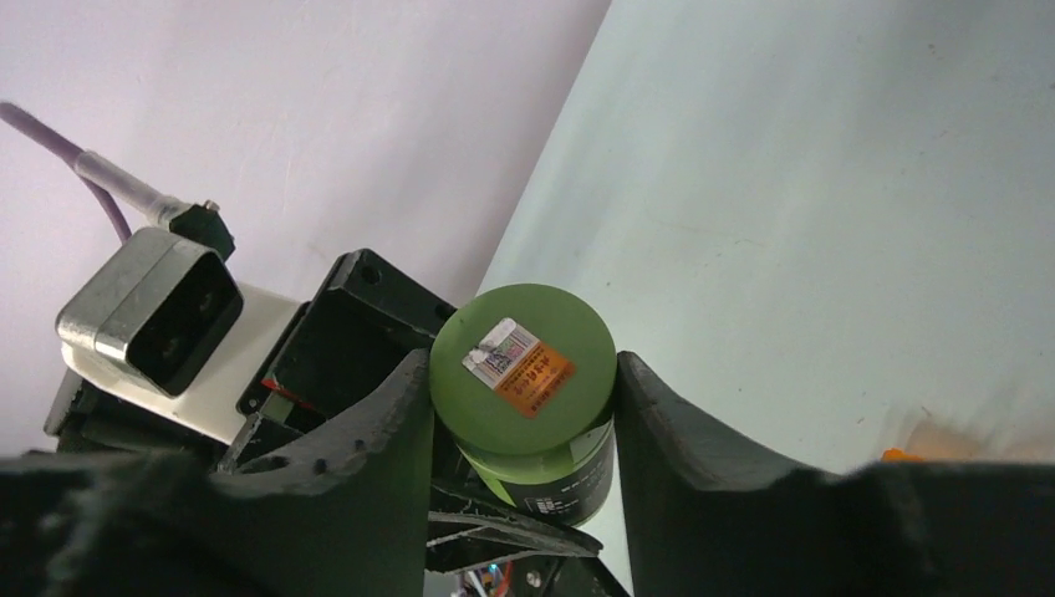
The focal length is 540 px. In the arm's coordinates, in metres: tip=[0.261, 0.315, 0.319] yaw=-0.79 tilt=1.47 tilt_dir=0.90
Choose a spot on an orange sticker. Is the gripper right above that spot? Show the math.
Orange sticker: pixel (529, 386)
Spot straight below the gripper: (529, 362)
Gap right in the picture ~ 0.013 m
Gap up in the picture ~ -0.014 m
Picture right, in the arm's axes = (cos(yaw), sin(yaw)) = (cos(-0.79), sin(-0.79)) = (0.704, -0.710)
Picture up, in the arm's axes = (-sin(yaw), cos(yaw)) = (0.710, 0.704)
Move = gap right * picture right + gap up * picture up = 0.013 * (0.704, -0.710) + (-0.014) * (0.710, 0.704) = (-0.001, -0.019) m
New position = tip + move = (0.261, 0.315) + (-0.001, -0.019) = (0.260, 0.296) m
Distance to move = sqrt((-0.001)**2 + (-0.019)**2) = 0.019 m
Lined up (within 0.02 m)? 0.019 < 0.02, so yes
